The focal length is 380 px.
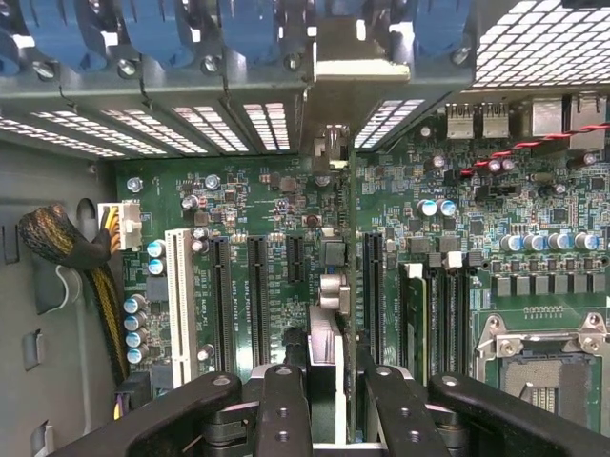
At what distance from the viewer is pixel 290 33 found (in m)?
0.088

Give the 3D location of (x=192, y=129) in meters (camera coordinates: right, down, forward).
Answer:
(-0.040, -0.037, 0.135)

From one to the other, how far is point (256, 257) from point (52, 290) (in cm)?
9.1

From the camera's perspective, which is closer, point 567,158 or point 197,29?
point 197,29

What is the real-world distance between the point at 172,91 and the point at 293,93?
0.030 metres

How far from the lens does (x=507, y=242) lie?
197 mm

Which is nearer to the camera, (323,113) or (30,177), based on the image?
(323,113)

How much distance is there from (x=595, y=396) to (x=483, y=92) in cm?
17.8

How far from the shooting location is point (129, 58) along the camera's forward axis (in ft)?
0.295

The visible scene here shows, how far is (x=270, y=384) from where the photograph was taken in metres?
0.102

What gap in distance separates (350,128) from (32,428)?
165mm

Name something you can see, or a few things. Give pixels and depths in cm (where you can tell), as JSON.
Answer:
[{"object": "gpu", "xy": [327, 347]}, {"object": "green motherboard", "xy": [266, 205], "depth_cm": 20.0}]

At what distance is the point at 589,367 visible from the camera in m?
0.204

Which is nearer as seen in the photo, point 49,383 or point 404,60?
point 404,60

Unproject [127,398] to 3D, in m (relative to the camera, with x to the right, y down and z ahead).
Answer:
(-0.088, 0.082, 0.184)

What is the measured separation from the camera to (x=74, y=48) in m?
0.080

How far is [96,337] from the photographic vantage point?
187 millimetres

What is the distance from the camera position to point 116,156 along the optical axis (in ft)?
0.608
